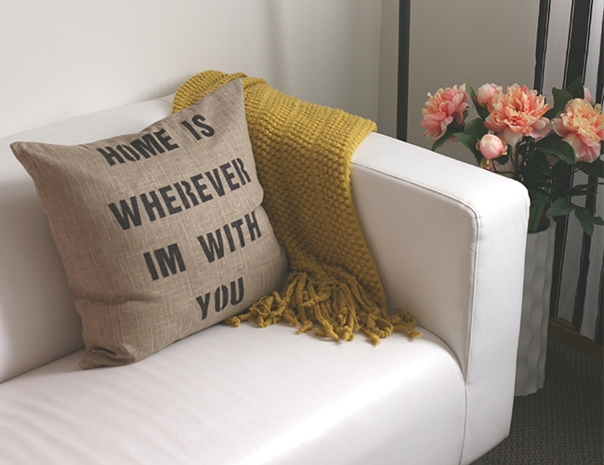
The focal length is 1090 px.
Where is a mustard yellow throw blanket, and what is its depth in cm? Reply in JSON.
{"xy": [310, 212], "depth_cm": 214.8}
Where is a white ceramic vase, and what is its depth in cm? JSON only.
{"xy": [535, 311], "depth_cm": 231.3}
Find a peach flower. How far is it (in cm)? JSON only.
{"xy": [518, 114], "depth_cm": 213.2}
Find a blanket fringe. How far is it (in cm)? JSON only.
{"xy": [327, 310], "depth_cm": 207.0}
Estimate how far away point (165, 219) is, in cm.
194.4
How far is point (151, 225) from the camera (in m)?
1.931
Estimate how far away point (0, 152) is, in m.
2.064
